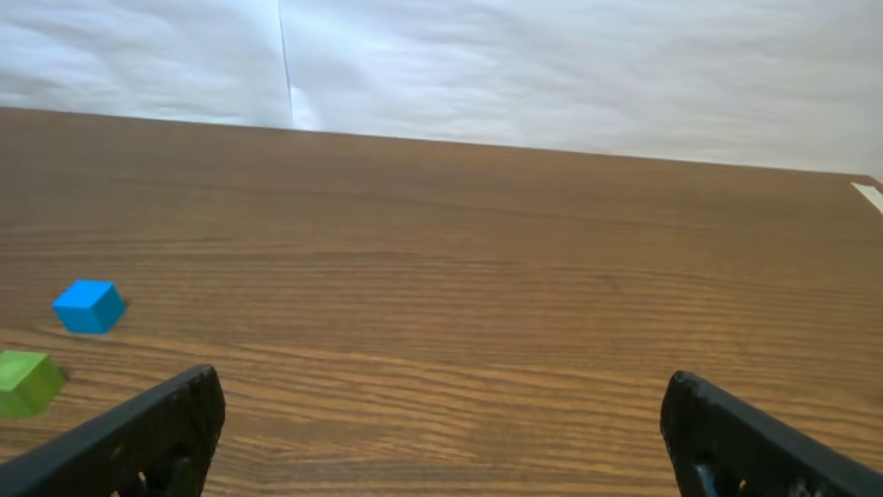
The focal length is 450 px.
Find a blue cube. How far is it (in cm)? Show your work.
Location: (90, 304)
Endpoints: (70, 286), (111, 327)
Apparent span = √((111 - 70)² + (327 - 286)²) = 58 px
Physical span ≈ 4.0 cm
Depth = focal length · physical span / apparent span = 450 · 4.0 / 58 = 31.0 cm
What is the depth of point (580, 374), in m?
0.308
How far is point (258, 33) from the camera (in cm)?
55.7
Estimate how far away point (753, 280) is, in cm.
40.4
